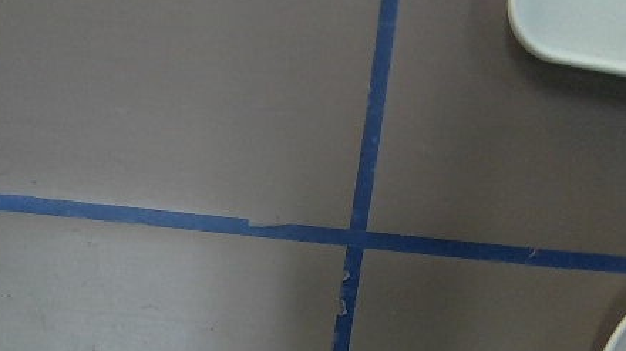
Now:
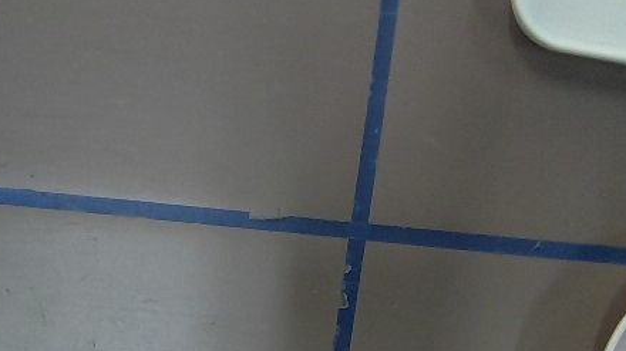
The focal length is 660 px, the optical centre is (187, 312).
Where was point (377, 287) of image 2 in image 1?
[375, 294]
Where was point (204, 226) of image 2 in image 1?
[203, 233]
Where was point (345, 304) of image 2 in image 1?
[343, 311]
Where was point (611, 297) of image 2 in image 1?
[606, 305]
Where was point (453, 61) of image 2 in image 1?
[450, 72]
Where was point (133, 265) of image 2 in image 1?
[133, 271]
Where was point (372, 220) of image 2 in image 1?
[370, 228]
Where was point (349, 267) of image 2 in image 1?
[347, 274]
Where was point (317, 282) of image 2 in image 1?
[316, 288]
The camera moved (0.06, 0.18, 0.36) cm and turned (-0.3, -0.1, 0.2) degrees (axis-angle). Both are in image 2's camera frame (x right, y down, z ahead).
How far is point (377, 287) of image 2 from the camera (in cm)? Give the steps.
In image 1: (375, 294)
Lens distortion: small
With the camera's turn undone = (375, 294) rotated by (0.3, 0.1, -0.2) degrees = (376, 290)
Parallax in y = 290 - 287 = 3 px, too small to triangulate
Depth ≈ 39.0 cm
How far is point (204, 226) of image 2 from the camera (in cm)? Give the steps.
In image 1: (203, 233)
Lens distortion: small
With the camera's turn undone = (203, 233) rotated by (0.3, 0.1, -0.2) degrees = (204, 229)
Parallax in y = 229 - 226 = 3 px, too small to triangulate
Depth ≈ 39.5 cm
